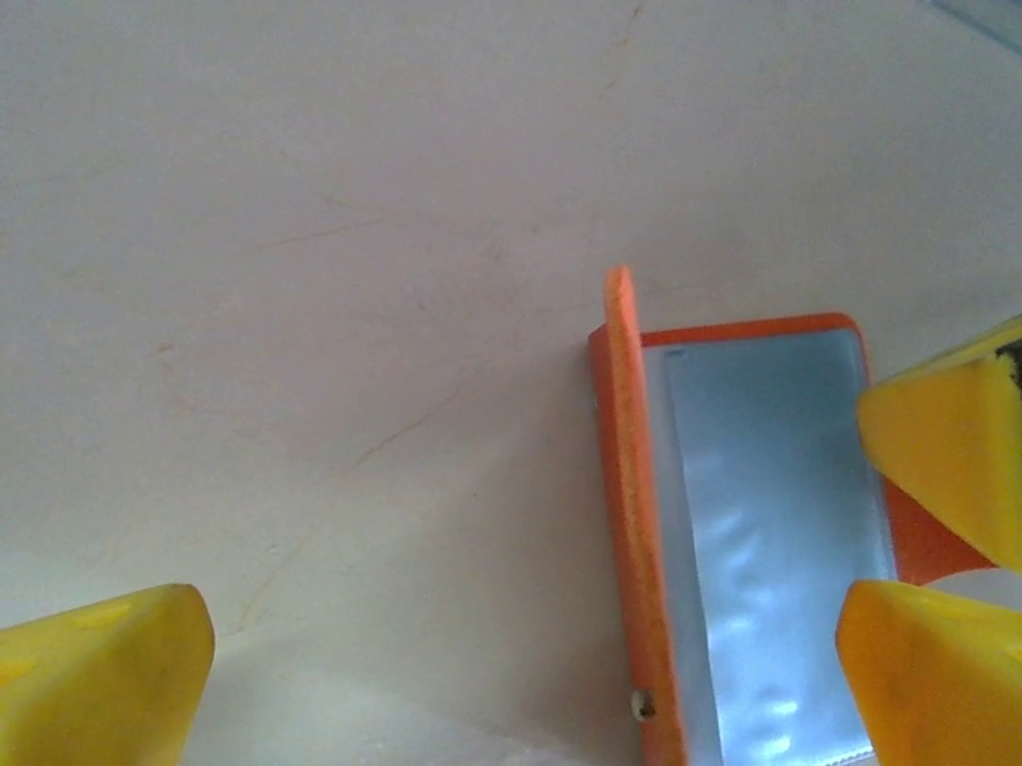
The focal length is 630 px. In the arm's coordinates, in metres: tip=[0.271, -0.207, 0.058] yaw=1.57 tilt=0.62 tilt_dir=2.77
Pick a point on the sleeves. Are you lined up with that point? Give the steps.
Sleeves: at (775, 543)
Spot straight below the gripper: (474, 569)
Error right in the image ≈ 0.063 m
Error up in the image ≈ 0.005 m
Image right, in the arm's axes = (cos(yaw), sin(yaw)) = (cos(1.57), sin(1.57)) = (0.001, 1.000)
Image up, in the arm's axes = (-sin(yaw), cos(yaw)) = (-1.000, 0.001)
Move = error right × image right + error up × image up = 0.063 × (0.001, 1.000) + 0.005 × (-1.000, 0.001) = (-0.005, 0.063) m
Target = tip + move = (0.271, -0.207) + (-0.005, 0.063) = (0.266, -0.144) m
Length of the move = √((-0.005)² + 0.063²) = 0.063 m
Lined up (within 0.02 m)? 0.063 ≥ 0.02, so no
